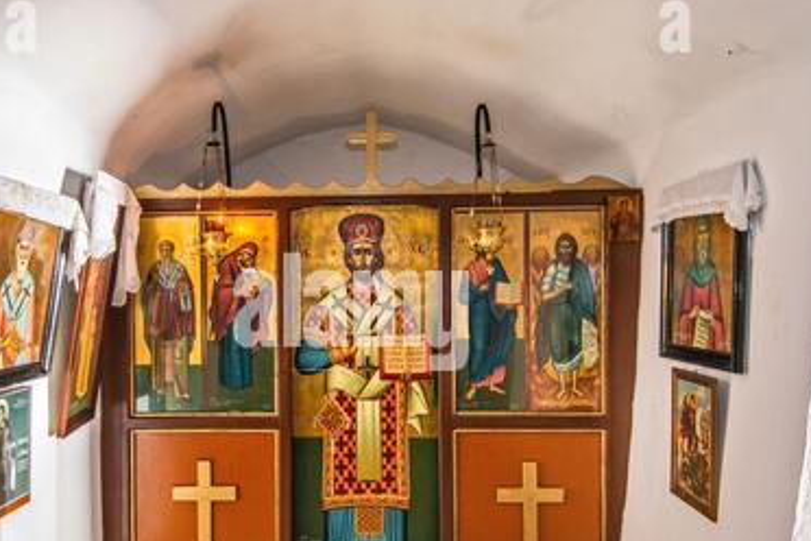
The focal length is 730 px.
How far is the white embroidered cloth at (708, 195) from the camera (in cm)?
258.6
